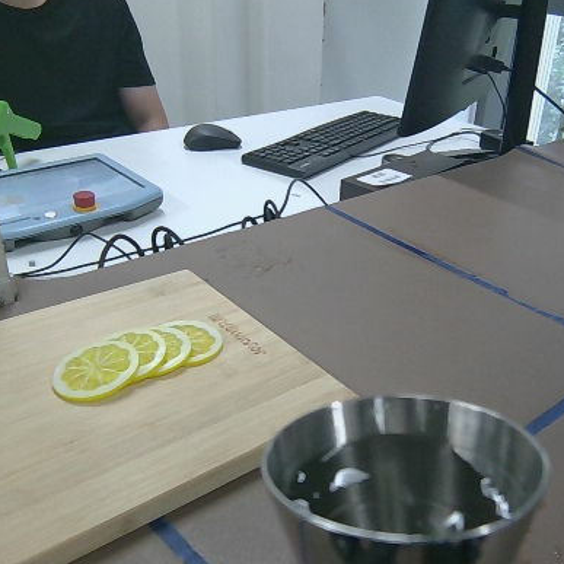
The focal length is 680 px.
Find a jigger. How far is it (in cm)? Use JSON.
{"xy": [405, 497], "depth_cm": 14.7}
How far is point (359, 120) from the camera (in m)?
1.479
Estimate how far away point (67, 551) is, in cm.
35.6
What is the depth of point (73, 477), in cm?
39.0
